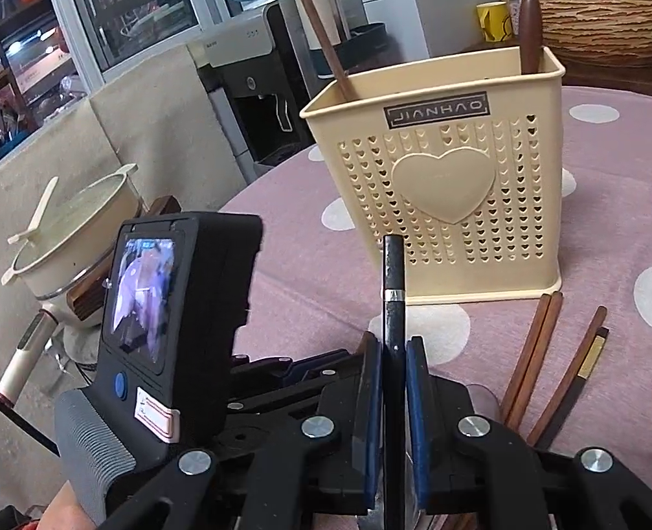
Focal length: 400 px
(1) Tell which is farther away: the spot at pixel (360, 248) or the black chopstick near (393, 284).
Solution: the spot at pixel (360, 248)
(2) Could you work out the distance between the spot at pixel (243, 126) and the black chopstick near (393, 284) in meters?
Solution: 1.015 meters
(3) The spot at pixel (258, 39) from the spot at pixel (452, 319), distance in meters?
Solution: 0.745 meters
